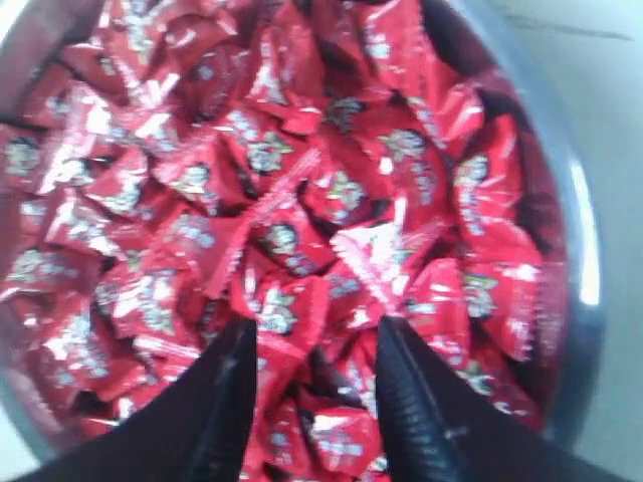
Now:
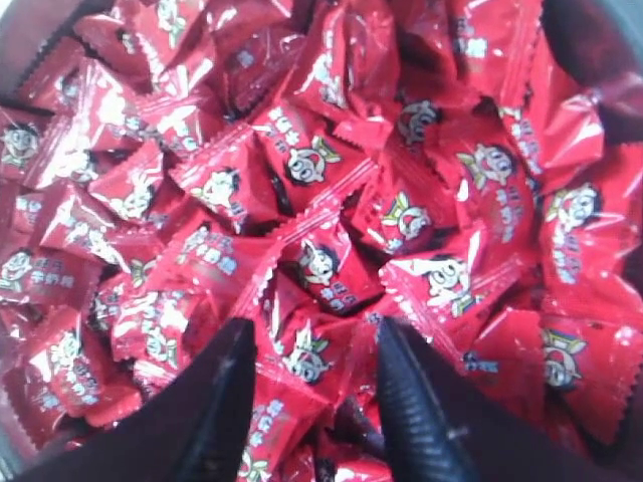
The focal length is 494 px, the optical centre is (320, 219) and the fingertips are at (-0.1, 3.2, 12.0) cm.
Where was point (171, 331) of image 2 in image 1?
[164, 303]
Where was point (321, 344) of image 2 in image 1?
[288, 299]
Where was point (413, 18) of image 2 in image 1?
[327, 29]
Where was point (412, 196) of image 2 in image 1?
[348, 173]
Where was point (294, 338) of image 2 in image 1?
[266, 297]
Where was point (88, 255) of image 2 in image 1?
[89, 250]
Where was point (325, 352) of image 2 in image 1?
[292, 306]
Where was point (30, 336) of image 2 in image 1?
[43, 323]
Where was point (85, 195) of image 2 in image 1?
[82, 197]
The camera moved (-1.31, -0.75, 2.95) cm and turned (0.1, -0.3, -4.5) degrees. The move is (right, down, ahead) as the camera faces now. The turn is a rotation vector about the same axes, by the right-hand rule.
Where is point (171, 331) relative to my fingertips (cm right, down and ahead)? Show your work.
Same point in image 1: (164, 303)
Lens distortion: small
Corrected for the turn = (164, 303) rotated by (-0.1, 0.3, 4.5) degrees = (161, 291)
Disparity in y = 291 − 331 = -40 px
Pixels from centre = 291 − 219 = 72 px
Depth = (focal length × move down − pixels from centre × move ahead) / disparity = (494 × (-0.75) − 72 × 2.95) / (-40) = (-370.5 − 212.4) / (-40) = -582.9 / (-40) = 14.6 cm
Right of the camera = (x − centre x) × depth / focal length = (171 − 320) × 14.6 / 494 = -4.4 cm
Down from the camera = (y − centre y) × depth / focal length = (331 − 219) × 14.6 / 494 = 3.3 cm
From the fingertips = (right, down, depth) − fingertips = (-4.4, 3.3, 14.6) − (-0.1, 3.2, 12.0) = (-4.3, 0.1, 2.6) cm
Between the fingers? no
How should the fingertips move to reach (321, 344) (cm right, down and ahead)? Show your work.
Same point in image 1: (288, 299)
Lens distortion: small
Corrected for the turn = (288, 299) rotated by (-0.1, 0.3, 4.5) degrees = (284, 297)
Disparity in y = 297 − 344 = -47 px
Pixels from centre = 297 − 219 = 78 px
Depth = (focal length × move down − pixels from centre × move ahead) / disparity = (494 × (-0.75) − 78 × 2.95) / (-47) = (-370.5 − 230.1) / (-47) = -600.6 / (-47) = 12.8 cm
Right of the camera = (x − centre x) × depth / focal length = (321 − 320) × 12.8 / 494 = 0.0 cm
Down from the camera = (y − centre y) × depth / focal length = (344 − 219) × 12.8 / 494 = 3.2 cm
From the fingertips = (right, down, depth) − fingertips = (0.0, 3.2, 12.8) − (-0.1, 3.2, 12.0) = (0.1, 0.0, 0.8) cm
Between the fingers? maybe
